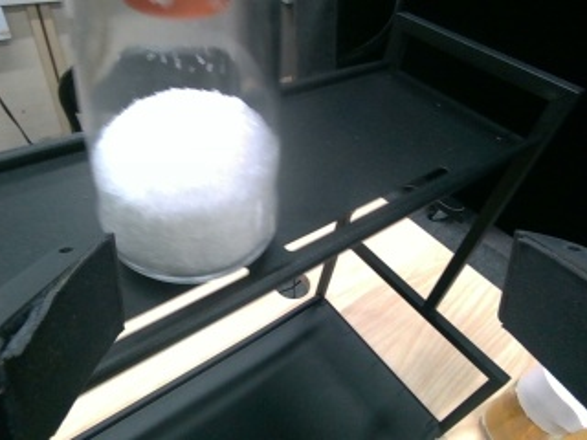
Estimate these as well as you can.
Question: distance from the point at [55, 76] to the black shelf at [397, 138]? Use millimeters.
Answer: 1368 millimeters.

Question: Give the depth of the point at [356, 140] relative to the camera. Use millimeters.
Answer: 225 millimeters.

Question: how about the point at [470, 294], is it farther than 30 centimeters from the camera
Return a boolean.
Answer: True

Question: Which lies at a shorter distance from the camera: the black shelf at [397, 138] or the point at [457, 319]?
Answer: The black shelf at [397, 138].

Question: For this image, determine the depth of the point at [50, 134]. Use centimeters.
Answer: 133.7 centimeters.

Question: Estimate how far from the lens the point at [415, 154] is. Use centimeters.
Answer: 22.0 centimeters.

